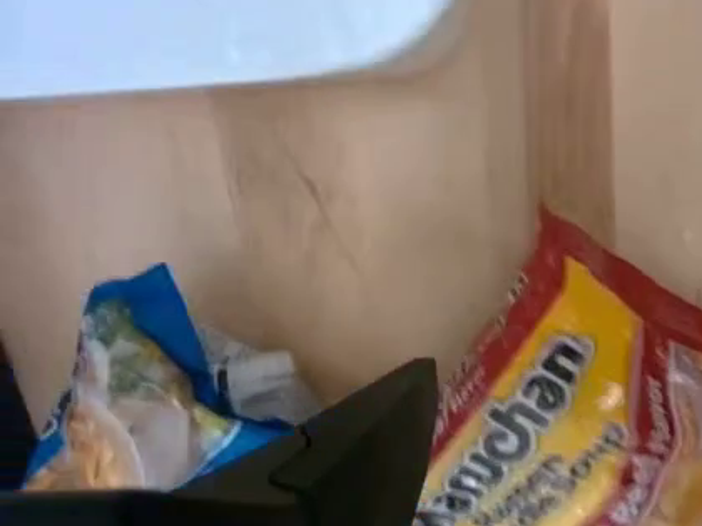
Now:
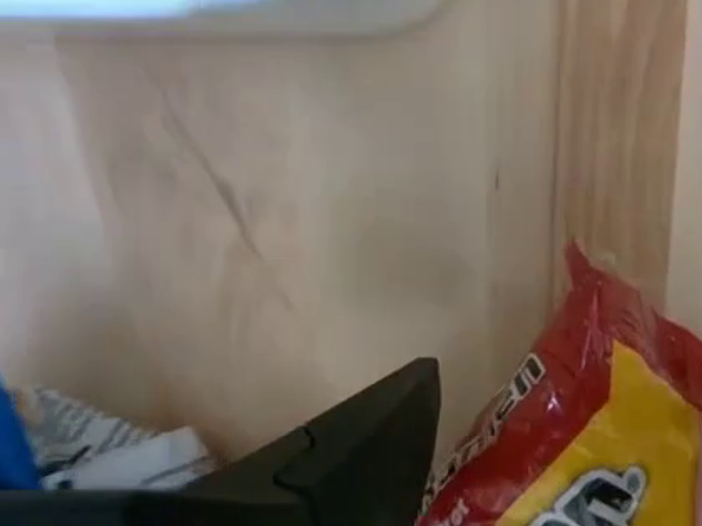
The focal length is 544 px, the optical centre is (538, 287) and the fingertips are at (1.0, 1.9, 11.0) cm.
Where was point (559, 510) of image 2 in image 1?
[536, 366]
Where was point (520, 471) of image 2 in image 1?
[510, 342]
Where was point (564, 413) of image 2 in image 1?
[535, 302]
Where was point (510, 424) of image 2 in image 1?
[509, 317]
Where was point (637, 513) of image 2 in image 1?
[589, 366]
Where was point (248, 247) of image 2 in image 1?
[325, 223]
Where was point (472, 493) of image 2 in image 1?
[486, 363]
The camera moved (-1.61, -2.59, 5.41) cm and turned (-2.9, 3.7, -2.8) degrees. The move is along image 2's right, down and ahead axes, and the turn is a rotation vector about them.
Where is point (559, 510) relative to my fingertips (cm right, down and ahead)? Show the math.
Same point in image 1: (536, 366)
Lens distortion: small
Without the rotation = (536, 366) rotated by (2.9, -3.7, 2.8) degrees = (498, 337)
Parallax in y = 337 - 510 = -173 px
Pixels from centre = 337 - 287 = 50 px
Depth = (focal length * move down - pixels from centre * move ahead) / parallax = (544 * (-2.59) - 50 * 5.41) / (-173) = (-1408.96 - 270.5) / (-173) = -1679.46 / (-173) = 9.7 cm
Right of the camera = (x - centre x) * depth / focal length = (559 - 538) * 9.7 / 544 = 0.4 cm
Down from the camera = (y - centre y) * depth / focal length = (510 - 287) * 9.7 / 544 = 4.0 cm
From the fingertips = (right, down, depth) - fingertips = (0.4, 4.0, 9.7) - (1.0, 1.9, 11.0) = (-0.6, 2.1, -1.3) cm
Between the fingers? maybe
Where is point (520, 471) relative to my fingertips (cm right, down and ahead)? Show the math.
Same point in image 1: (510, 342)
Lens distortion: small
Without the rotation = (510, 342) rotated by (2.9, -3.7, 2.8) degrees = (473, 312)
Parallax in y = 312 - 471 = -159 px
Pixels from centre = 312 - 287 = 25 px
Depth = (focal length * move down - pixels from centre * move ahead) / parallax = (544 * (-2.59) - 25 * 5.41) / (-159) = (-1408.96 - 135.25) / (-159) = -1544.21 / (-159) = 9.7 cm
Right of the camera = (x - centre x) * depth / focal length = (520 - 538) * 9.7 / 544 = -0.3 cm
Down from the camera = (y - centre y) * depth / focal length = (471 - 287) * 9.7 / 544 = 3.3 cm
From the fingertips = (right, down, depth) - fingertips = (-0.3, 3.3, 9.7) - (1.0, 1.9, 11.0) = (-1.3, 1.4, -1.3) cm
Between the fingers? yes
